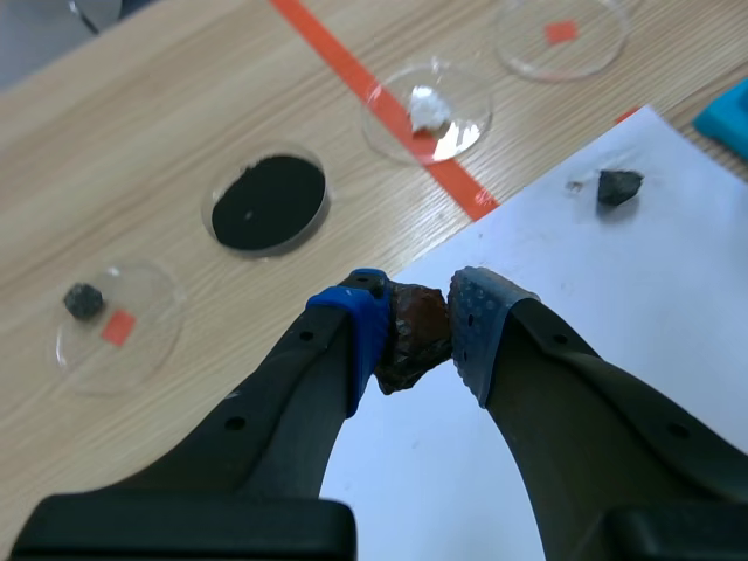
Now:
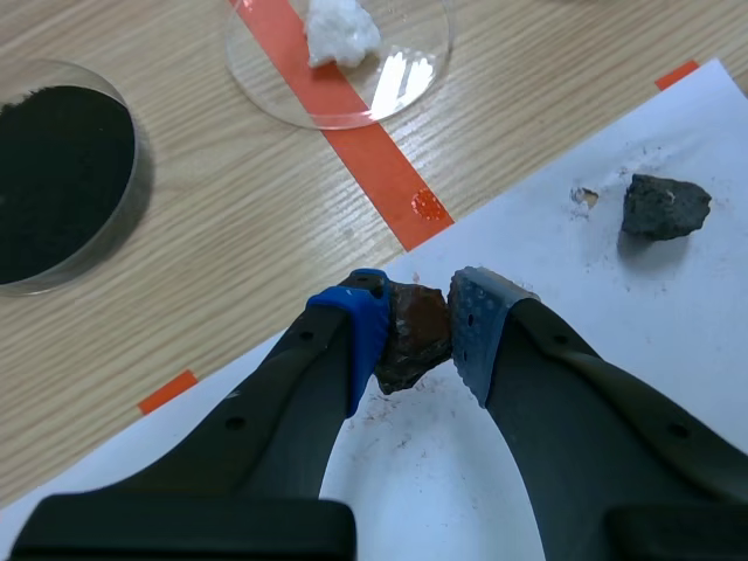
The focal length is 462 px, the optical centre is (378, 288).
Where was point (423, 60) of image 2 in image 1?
[472, 124]
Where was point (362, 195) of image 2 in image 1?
[447, 196]
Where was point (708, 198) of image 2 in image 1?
[641, 177]
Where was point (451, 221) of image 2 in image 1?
[498, 204]
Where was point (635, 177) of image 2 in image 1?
[601, 172]
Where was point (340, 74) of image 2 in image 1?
[429, 134]
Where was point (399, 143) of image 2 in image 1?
[465, 167]
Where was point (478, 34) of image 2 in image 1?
[507, 105]
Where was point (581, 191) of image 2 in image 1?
[572, 183]
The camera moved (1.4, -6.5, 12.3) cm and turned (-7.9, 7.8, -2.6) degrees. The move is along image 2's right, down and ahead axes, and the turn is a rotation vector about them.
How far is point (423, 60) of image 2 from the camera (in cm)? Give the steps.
In image 1: (472, 124)
Lens distortion: small
Corrected for the turn = (472, 124) rotated by (7.9, -7.8, 2.6) degrees = (421, 56)
Parallax in y = 56 - 60 = -4 px, too small to triangulate
Depth ≈ 17.8 cm
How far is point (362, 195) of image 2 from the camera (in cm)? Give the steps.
In image 1: (447, 196)
Lens distortion: small
Corrected for the turn = (447, 196) rotated by (7.9, -7.8, 2.6) degrees = (391, 131)
Parallax in y = 131 - 195 = -64 px
Pixels from centre = 131 - 288 = -157 px
Depth = (focal length × move down - pixels from centre × move ahead) / parallax = (462 × (-6.5) - (-157) × 12.3) / (-64) = (-3003 - (-1931.1)) / (-64) = -1071.9 / (-64) = 16.7 cm
